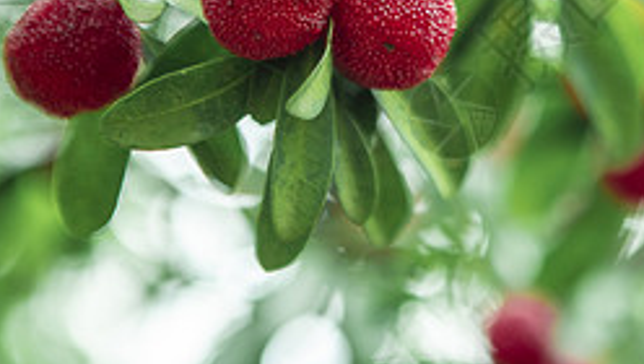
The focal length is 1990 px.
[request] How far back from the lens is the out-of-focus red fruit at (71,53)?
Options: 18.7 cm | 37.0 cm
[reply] 37.0 cm
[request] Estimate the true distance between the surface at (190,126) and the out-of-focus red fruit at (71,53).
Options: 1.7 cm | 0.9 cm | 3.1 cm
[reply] 3.1 cm
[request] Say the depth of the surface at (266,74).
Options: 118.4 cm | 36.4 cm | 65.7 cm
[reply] 36.4 cm
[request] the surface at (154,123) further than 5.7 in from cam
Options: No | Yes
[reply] Yes
